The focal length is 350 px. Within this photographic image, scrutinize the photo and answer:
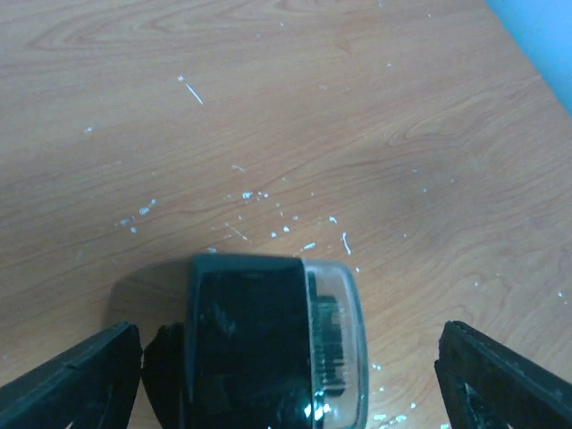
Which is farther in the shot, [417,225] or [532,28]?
[532,28]

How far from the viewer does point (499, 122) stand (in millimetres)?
432

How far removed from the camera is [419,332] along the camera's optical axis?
0.985ft

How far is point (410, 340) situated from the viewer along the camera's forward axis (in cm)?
29.5

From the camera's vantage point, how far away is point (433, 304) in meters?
0.314

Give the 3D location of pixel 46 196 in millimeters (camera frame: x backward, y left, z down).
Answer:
(-247, 169, -14)

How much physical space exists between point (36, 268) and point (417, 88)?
1.350 ft

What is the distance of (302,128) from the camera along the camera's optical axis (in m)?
0.337

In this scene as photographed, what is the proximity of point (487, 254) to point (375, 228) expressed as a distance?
0.130 meters

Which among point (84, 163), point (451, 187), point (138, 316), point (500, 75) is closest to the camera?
point (138, 316)

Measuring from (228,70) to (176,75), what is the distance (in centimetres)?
5.0

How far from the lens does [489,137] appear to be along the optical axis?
1.367ft

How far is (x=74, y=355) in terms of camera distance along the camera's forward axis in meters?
0.071

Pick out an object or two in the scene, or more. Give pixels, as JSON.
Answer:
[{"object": "black metronome", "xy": [259, 340]}]

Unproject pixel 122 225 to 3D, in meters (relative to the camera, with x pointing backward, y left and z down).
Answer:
(-0.257, 0.118, 0.007)

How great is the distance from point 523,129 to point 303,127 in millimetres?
307

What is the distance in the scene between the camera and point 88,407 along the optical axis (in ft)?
0.248

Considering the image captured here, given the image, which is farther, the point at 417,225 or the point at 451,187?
the point at 451,187
